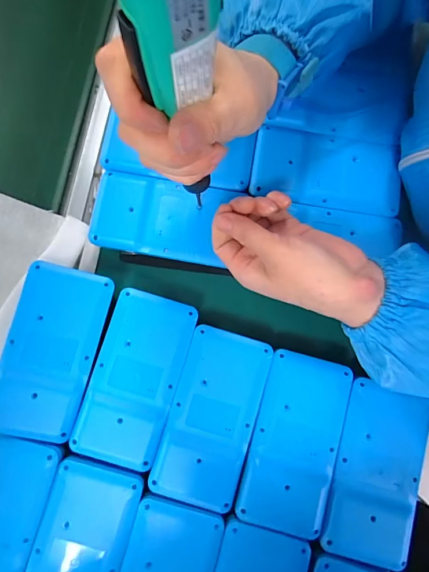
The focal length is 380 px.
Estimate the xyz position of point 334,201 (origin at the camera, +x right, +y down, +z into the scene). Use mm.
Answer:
(108, -77, 341)

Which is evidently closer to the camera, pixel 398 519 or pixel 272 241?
pixel 272 241

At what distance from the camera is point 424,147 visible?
0.272 metres

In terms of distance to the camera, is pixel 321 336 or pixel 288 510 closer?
pixel 288 510

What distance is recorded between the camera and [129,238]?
33.6 cm

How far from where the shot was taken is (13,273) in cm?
35.2

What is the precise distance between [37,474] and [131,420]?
0.272ft

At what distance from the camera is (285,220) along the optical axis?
0.309 meters

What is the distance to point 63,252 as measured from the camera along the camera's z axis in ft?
1.090

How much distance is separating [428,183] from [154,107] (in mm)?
216

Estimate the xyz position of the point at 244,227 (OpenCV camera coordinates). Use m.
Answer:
(0.022, -0.044, 0.283)

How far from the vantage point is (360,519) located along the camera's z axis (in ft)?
1.045

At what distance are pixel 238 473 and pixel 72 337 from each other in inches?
6.87

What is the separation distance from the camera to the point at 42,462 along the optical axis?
0.318 m

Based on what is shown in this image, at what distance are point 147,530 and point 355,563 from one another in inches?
6.54

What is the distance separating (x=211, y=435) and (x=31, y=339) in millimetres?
165

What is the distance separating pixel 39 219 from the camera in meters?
0.363

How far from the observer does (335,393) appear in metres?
0.329

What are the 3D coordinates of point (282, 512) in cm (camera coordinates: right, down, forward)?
(5.4, 17.9, 32.0)

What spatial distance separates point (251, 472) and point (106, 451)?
0.117 m

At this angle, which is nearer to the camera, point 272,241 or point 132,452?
point 272,241
